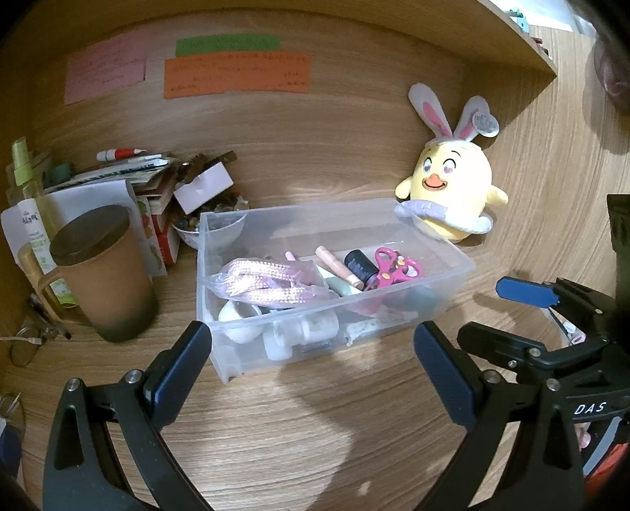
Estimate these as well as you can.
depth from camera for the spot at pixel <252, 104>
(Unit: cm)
30.3
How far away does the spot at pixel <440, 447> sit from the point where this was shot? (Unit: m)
0.139
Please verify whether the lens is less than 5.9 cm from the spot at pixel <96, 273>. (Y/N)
N
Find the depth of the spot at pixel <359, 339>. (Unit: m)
0.223
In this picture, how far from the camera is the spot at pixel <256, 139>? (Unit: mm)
335
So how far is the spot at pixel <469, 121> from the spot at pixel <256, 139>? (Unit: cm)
36.7
